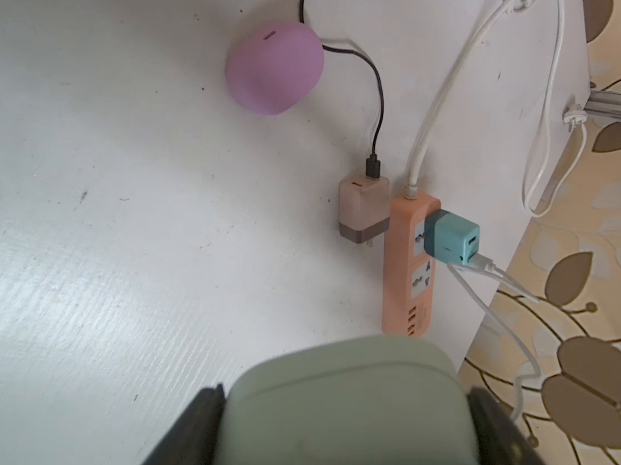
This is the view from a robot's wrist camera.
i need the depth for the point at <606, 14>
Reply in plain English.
The point at <606, 14> has a depth from the camera of 52.6 cm.
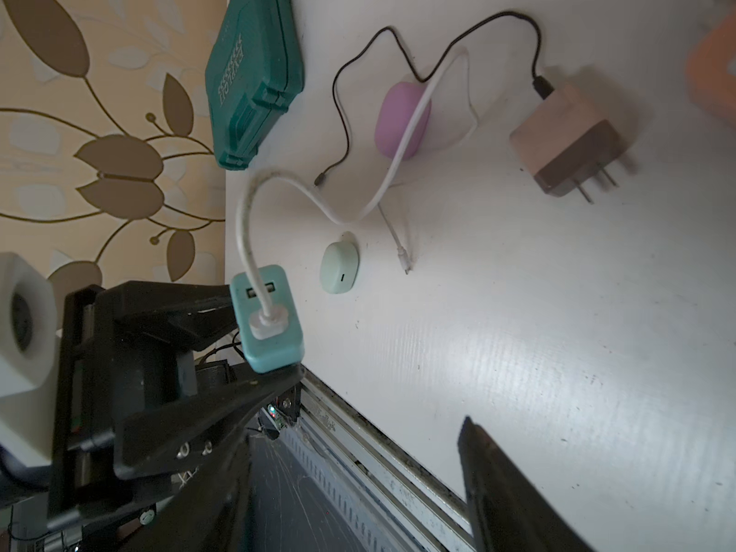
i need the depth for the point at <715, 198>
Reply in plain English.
The point at <715, 198> has a depth from the camera of 15.3 cm.
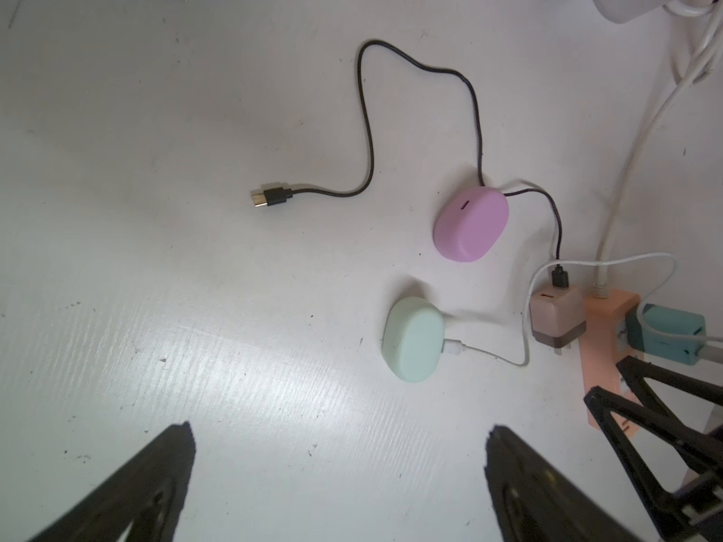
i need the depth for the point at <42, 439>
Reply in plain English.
The point at <42, 439> has a depth from the camera of 15.8 cm.
